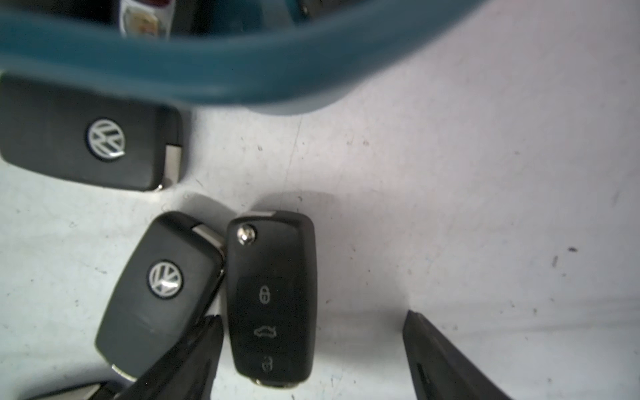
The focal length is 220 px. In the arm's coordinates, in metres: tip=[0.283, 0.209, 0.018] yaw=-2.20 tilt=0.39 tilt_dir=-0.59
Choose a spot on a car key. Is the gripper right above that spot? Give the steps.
Car key: pixel (272, 297)
Spot straight below the gripper: (315, 327)
Gap right in the picture ≈ -0.016 m
Gap up in the picture ≈ 0.020 m
Picture right, in the arm's axes = (cos(yaw), sin(yaw)) = (cos(-2.20), sin(-2.20)) = (-0.589, -0.808)
Picture up, in the arm's axes = (-sin(yaw), cos(yaw)) = (0.808, -0.589)
Move = gap right × picture right + gap up × picture up = -0.016 × (-0.589, -0.808) + 0.020 × (0.808, -0.589) = (0.026, 0.001) m
New position = tip + move = (0.283, 0.209) + (0.026, 0.001) = (0.309, 0.210) m
Distance to move = √(0.026² + 0.001²) = 0.026 m
Lined up (within 0.02 m)? 0.026 ≥ 0.02, so no
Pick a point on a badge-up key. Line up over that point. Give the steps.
Badge-up key: pixel (159, 294)
Spot straight below the gripper: (315, 327)
Gap right in the picture ≈ -0.058 m
Gap up in the picture ≈ 0.018 m
Picture right, in the arm's axes = (cos(yaw), sin(yaw)) = (cos(-2.20), sin(-2.20)) = (-0.589, -0.808)
Picture up, in the arm's axes = (-sin(yaw), cos(yaw)) = (0.808, -0.589)
Move = gap right × picture right + gap up × picture up = -0.058 × (-0.589, -0.808) + 0.018 × (0.808, -0.589) = (0.049, 0.036) m
New position = tip + move = (0.283, 0.209) + (0.049, 0.036) = (0.332, 0.245) m
Distance to move = √(0.049² + 0.036²) = 0.061 m
Lined up to begin with (within 0.02 m)? 0.061 ≥ 0.02, so no
